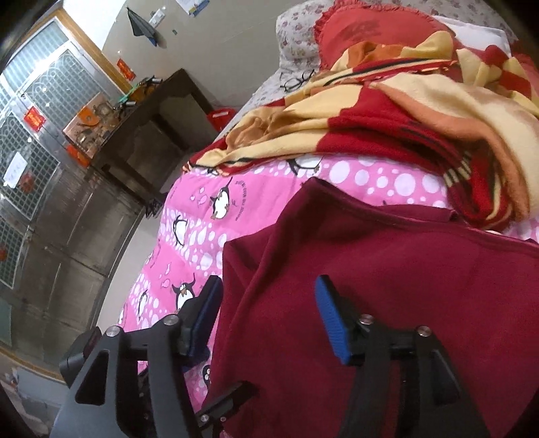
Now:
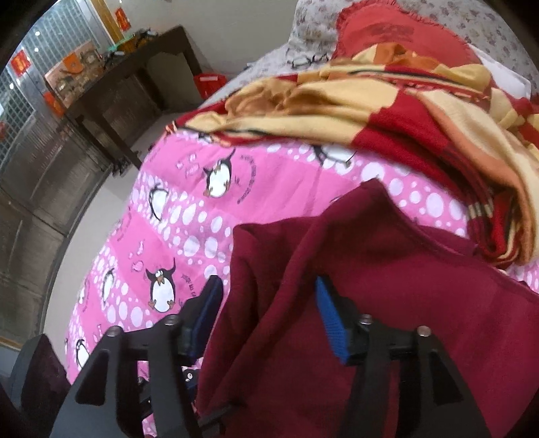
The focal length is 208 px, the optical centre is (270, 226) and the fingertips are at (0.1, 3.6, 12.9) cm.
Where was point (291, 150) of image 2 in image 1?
[272, 169]
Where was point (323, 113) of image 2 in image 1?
[292, 130]
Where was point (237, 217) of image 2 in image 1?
[236, 231]
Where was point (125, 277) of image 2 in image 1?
[156, 294]
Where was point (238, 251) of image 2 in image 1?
[226, 261]
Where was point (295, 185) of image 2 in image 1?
[276, 196]
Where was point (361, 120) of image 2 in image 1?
[323, 127]
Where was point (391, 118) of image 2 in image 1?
[346, 117]
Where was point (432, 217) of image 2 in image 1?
[403, 196]
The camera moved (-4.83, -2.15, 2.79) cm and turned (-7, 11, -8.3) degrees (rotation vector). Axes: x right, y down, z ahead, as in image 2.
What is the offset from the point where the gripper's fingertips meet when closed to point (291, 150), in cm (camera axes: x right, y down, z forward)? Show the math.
In image 1: (272, 169)
Lens distortion: small
Corrected for the turn = (272, 169) rotated by (7, -11, 8.3) degrees = (242, 138)
Shift in x = 242 - 291 = -49 px
Pixels from centre = 242 - 270 = -28 px
Depth = (focal length · move right - pixels from centre · move ahead) / shift = (208 · (-4.83) - (-28) · 2.79) / (-49) = (-1004.64 - (-78.12)) / (-49) = -926.52 / (-49) = 18.9 cm
Right of the camera ≈ 2.0 cm
Down from the camera ≈ -7.2 cm
From the fingertips = (right, down, depth) - fingertips = (2.0, -7.2, 18.9) - (0.1, 3.6, 12.9) = (1.9, -10.8, 6.0) cm
Between the fingers? no
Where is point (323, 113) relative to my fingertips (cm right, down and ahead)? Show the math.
In image 1: (292, 130)
Lens distortion: large, but it has little effect on this depth
Corrected for the turn = (292, 130) rotated by (7, -11, 8.3) degrees = (269, 100)
Shift in x = 269 - 323 = -54 px
Pixels from centre = 269 - 270 = -1 px
Depth = (focal length · move right - pixels from centre · move ahead) / shift = (208 · (-4.83) - (-1) · 2.79) / (-54) = (-1004.64 - (-2.79)) / (-54) = -1001.85 / (-54) = 18.6 cm
Right of the camera ≈ 5.4 cm
Down from the camera ≈ -11.7 cm
From the fingertips = (right, down, depth) - fingertips = (5.4, -11.7, 18.6) - (0.1, 3.6, 12.9) = (5.3, -15.3, 5.7) cm
Between the fingers? no
